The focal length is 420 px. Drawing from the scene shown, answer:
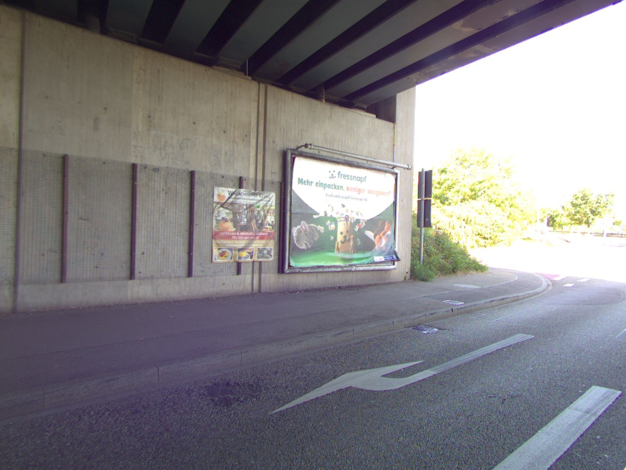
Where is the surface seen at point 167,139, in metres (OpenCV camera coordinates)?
(-2.72, -1.71, 7.87)

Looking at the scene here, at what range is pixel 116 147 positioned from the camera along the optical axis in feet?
24.1

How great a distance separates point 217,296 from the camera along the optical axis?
8463 mm

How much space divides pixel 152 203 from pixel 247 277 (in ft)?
8.01

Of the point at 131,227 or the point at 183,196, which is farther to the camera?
the point at 183,196

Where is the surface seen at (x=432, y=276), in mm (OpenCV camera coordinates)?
(3606, 1216, 12413)

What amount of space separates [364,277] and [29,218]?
24.6 feet

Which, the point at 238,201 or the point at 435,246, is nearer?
the point at 238,201

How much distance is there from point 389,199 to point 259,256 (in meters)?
4.31

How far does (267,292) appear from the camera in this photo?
9.11 m

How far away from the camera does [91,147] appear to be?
23.3 ft

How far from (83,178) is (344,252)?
5.94 metres

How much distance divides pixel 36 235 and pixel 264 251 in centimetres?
418

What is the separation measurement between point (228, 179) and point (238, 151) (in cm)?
63

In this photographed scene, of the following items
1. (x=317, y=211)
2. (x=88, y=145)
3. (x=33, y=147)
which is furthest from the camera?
(x=317, y=211)

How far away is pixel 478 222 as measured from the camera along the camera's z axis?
47749 millimetres

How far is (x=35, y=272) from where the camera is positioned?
21.8ft

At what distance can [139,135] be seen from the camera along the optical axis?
7549 mm

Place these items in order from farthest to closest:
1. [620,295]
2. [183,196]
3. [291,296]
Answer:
[620,295] → [291,296] → [183,196]

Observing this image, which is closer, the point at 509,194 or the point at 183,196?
the point at 183,196

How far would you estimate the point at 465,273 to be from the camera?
14.5 metres

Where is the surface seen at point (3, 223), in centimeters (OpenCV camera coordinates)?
(-466, -17, 644)

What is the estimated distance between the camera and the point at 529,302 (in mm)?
10009
